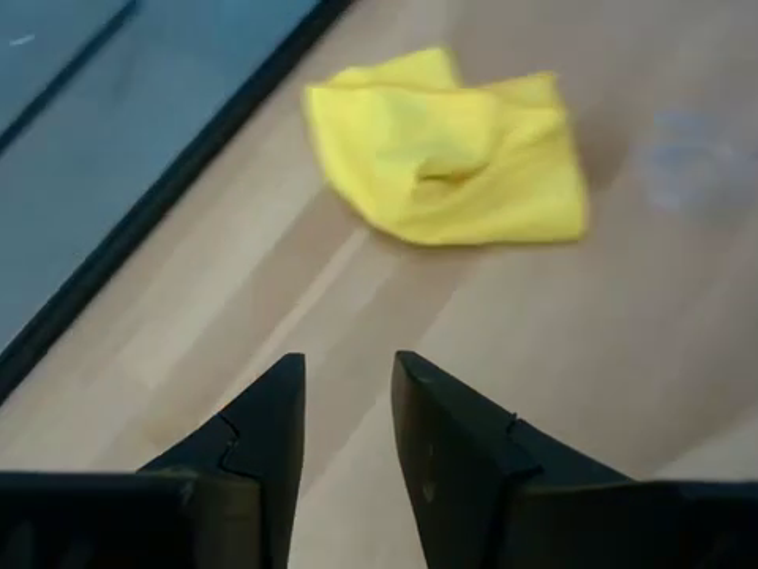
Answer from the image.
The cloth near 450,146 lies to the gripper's right.
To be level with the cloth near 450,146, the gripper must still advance 12.6 inches.
